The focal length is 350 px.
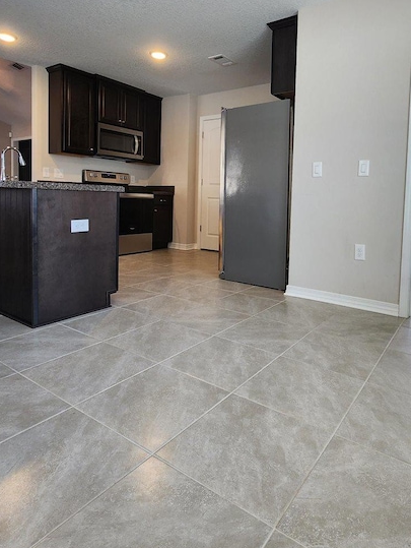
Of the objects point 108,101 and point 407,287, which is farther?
point 108,101

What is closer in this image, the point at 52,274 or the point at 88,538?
the point at 88,538

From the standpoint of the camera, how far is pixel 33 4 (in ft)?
8.95

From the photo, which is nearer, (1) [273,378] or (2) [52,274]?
(1) [273,378]

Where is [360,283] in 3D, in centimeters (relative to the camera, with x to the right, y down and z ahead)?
(118, 5, 255)

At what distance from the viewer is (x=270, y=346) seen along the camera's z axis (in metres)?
1.96

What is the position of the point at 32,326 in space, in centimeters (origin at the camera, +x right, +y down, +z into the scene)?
(-101, 28, 228)

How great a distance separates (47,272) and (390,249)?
228 cm

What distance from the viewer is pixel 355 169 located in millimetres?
2418

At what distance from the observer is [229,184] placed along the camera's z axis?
3.22 meters

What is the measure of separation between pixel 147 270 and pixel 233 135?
69.6 inches

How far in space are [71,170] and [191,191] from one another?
1.72m

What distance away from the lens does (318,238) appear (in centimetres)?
270

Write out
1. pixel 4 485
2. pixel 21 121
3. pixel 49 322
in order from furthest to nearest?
pixel 21 121 → pixel 49 322 → pixel 4 485

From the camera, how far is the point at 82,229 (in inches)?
92.9

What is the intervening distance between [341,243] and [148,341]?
157 cm

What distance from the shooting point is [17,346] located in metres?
2.02

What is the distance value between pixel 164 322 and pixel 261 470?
4.32 ft

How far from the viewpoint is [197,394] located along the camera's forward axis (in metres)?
1.51

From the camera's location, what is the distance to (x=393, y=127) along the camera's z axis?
2.20 metres

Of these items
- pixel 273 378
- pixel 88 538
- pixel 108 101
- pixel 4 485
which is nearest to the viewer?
pixel 88 538

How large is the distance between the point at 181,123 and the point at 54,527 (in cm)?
517

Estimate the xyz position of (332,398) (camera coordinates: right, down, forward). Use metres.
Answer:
(0.52, 0.49, 1.47)
